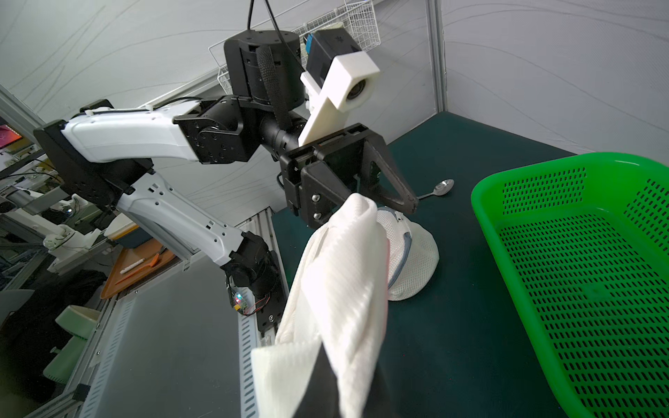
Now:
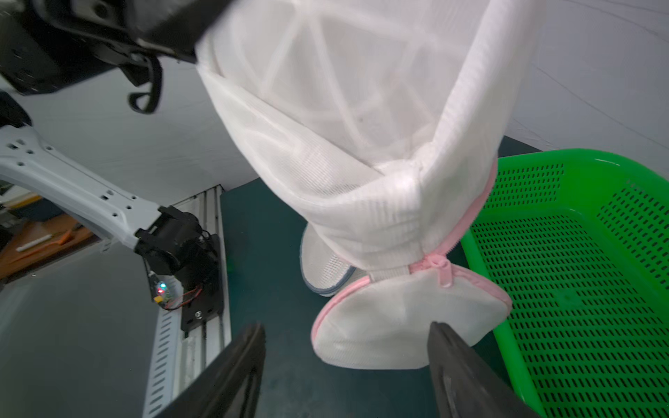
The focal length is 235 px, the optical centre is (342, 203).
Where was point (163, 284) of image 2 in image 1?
[239, 295]
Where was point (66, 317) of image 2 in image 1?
[168, 324]
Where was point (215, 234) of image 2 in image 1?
[273, 250]
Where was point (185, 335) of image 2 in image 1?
[262, 335]
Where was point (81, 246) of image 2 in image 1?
[167, 267]
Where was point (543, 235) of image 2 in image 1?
[570, 234]
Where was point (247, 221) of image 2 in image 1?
[297, 238]
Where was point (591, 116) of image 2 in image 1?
[613, 116]
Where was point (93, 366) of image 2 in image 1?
[196, 361]
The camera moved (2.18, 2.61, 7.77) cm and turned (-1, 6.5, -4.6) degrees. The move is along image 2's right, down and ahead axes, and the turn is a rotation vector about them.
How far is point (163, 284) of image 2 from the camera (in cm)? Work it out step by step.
In image 1: (239, 295)
Lens distortion: small
With the camera's turn undone = (239, 295) rotated by (1, -6.5, 4.6) degrees = (199, 286)
Parallax in x = 199 - 163 = 36 px
Pixels from centre = 199 - 342 = -143 px
Depth = (focal length * move right - pixels from centre * move ahead) / parallax = (235 * 2.18 - (-143) * 7.77) / 36 = (512.3 - (-1111.11)) / 36 = 1623.41 / 36 = 45.1 cm
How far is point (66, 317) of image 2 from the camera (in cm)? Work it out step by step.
In image 1: (168, 324)
Lens distortion: small, but non-square pixels can throw off triangulation
Depth by eye ~ 48.3 cm
